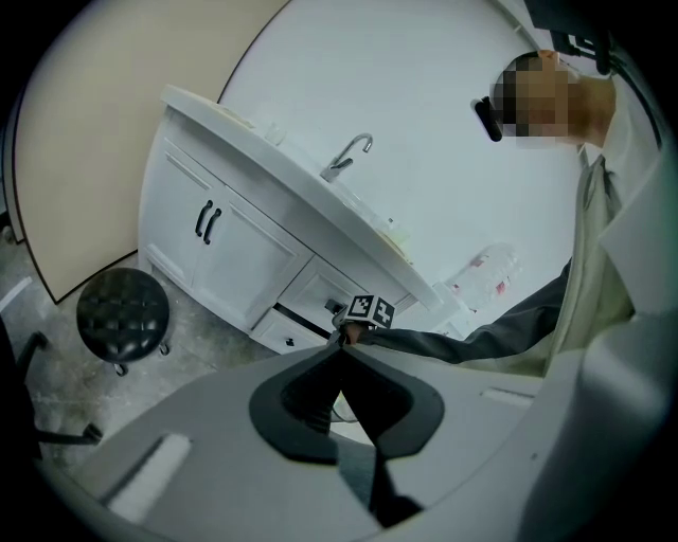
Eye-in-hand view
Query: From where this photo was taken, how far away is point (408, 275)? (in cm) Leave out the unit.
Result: 36.4
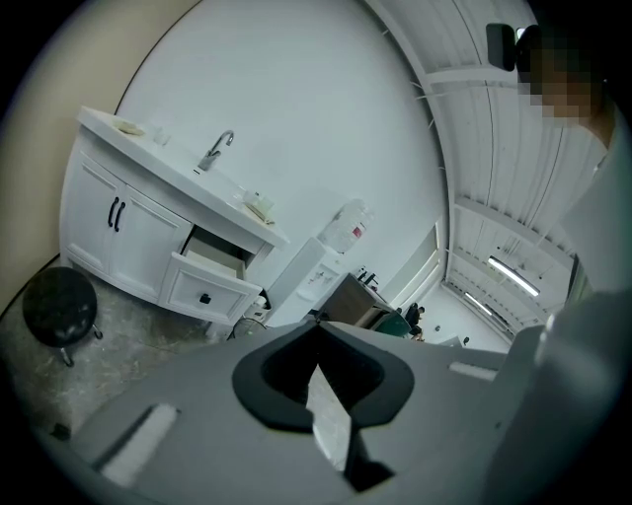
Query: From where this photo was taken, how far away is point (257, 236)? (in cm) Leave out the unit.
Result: 57.5
